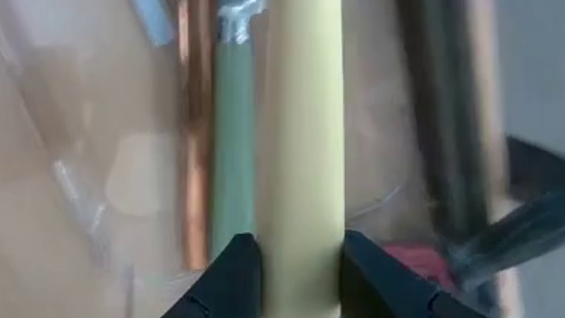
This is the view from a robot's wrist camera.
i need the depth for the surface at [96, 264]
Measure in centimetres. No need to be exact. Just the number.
19

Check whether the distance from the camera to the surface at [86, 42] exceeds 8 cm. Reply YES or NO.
YES

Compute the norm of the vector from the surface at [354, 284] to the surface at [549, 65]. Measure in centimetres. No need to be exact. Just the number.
19

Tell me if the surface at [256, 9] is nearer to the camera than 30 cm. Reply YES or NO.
YES

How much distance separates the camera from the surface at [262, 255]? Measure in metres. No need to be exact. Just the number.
0.10

